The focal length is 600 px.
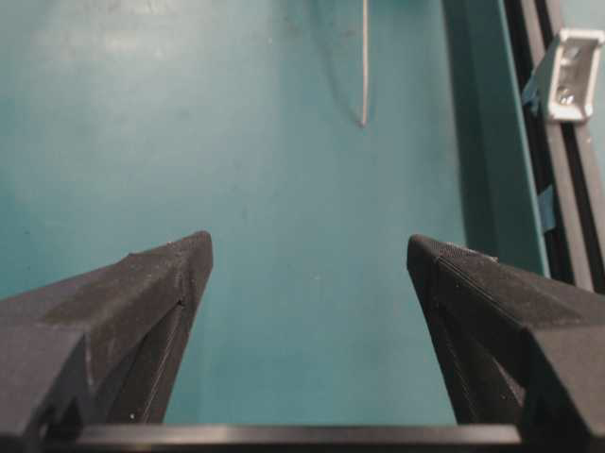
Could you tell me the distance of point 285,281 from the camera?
10.28 inches

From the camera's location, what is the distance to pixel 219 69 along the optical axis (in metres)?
0.314

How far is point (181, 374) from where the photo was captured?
242 millimetres

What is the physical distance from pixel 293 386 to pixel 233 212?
8.3 centimetres

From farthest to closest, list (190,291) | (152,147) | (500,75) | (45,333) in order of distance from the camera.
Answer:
(500,75) → (152,147) → (190,291) → (45,333)

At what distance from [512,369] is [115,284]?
0.244 ft

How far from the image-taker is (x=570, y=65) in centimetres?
26.2

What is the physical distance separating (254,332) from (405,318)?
0.064m

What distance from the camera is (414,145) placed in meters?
0.295

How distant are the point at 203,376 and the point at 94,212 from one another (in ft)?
0.300

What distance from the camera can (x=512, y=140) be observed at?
0.979 feet

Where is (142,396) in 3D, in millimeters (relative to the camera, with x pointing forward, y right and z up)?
(121, -30, -35)

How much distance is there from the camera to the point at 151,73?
311mm

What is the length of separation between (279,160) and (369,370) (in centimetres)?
10.7

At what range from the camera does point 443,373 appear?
135 millimetres

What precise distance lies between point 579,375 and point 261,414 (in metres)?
0.167

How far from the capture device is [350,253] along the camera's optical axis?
268 millimetres

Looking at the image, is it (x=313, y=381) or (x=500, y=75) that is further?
(x=500, y=75)

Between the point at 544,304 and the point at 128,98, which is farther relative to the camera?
the point at 128,98

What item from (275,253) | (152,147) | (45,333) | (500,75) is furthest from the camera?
(500,75)

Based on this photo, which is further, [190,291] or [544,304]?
[190,291]

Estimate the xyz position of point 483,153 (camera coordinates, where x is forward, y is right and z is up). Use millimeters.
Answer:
(294, 93, 34)

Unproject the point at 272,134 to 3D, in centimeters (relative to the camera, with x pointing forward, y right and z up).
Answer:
(29.6, -1.0, 4.3)
